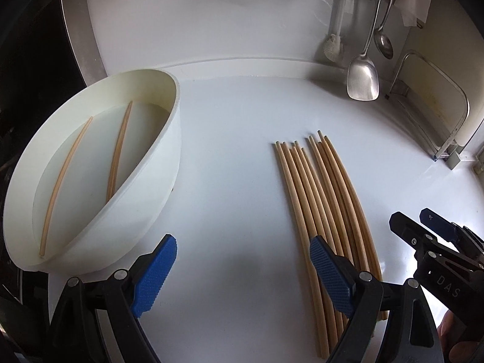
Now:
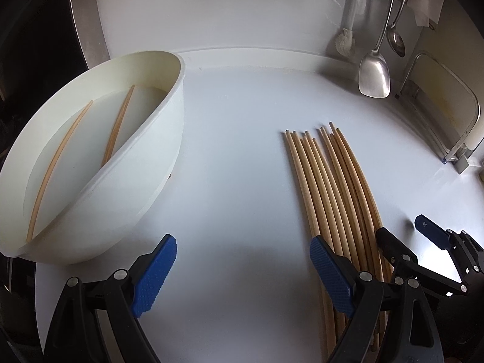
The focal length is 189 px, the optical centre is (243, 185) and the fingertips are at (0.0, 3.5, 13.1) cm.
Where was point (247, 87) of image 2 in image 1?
[239, 98]
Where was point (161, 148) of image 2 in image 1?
[165, 167]
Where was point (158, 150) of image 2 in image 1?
[163, 169]
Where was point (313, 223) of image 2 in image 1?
[301, 226]
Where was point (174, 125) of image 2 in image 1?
[174, 145]
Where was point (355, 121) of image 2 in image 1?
[343, 126]
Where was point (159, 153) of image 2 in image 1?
[164, 170]
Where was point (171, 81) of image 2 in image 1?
[168, 102]
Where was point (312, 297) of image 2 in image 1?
[303, 294]
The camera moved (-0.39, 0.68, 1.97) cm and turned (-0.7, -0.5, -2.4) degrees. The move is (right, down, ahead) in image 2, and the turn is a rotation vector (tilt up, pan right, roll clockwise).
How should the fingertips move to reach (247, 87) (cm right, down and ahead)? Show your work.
In image 1: (239, 98)
Lens distortion: too large to triangulate
Depth by eye ~ 25.9 cm
Right of the camera ~ 0.6 cm
Down from the camera ~ -15.0 cm
Offset = (right, down, depth) - fingertips = (0.6, -15.0, 25.9) - (0.0, 3.5, 13.1) = (0.6, -18.5, 12.8) cm
Would closing now pinch that exact spot? no
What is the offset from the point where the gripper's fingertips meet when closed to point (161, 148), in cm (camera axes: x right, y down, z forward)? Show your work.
In image 1: (165, 167)
Lens distortion: too large to triangulate
Depth by eye ~ 11.7 cm
Right of the camera ~ -5.5 cm
Down from the camera ~ -2.5 cm
Offset = (right, down, depth) - fingertips = (-5.5, -2.5, 11.7) - (0.0, 3.5, 13.1) = (-5.5, -6.0, -1.4) cm
Would closing now pinch that exact spot? no
